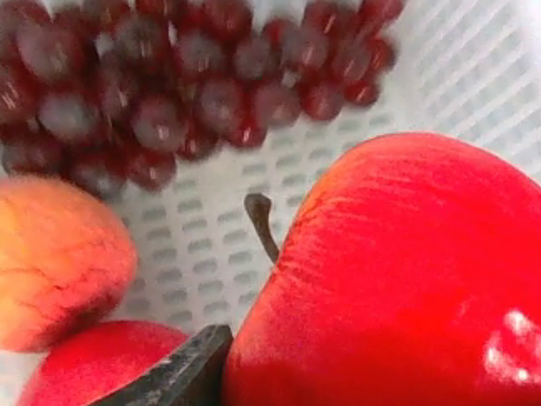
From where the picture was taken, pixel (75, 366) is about 26.5 cm away.
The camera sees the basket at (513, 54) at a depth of 26.2 cm.
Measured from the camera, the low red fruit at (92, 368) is 26.1 cm away.
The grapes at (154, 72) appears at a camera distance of 30.0 cm.
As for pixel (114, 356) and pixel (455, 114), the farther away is pixel (455, 114).
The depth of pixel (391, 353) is 10.4 cm.
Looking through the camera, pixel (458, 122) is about 31.0 cm away.
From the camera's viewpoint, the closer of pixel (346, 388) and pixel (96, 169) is pixel (346, 388).
